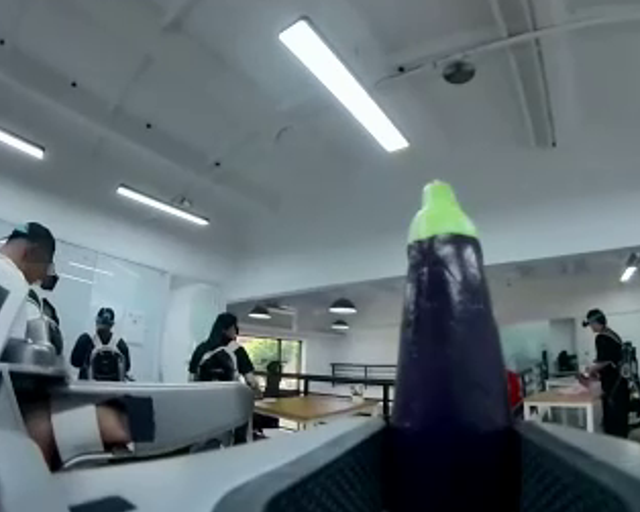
Which one is more distant from the lens: pixel (614, 41) or pixel (500, 260)?
(a) pixel (614, 41) (b) pixel (500, 260)
(b) pixel (500, 260)
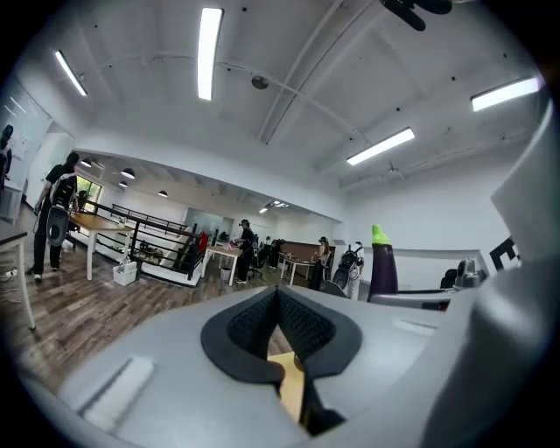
Which one is more distant from the lens: pixel (157, 199) or pixel (166, 300)?
(a) pixel (157, 199) (b) pixel (166, 300)
(a) pixel (157, 199)
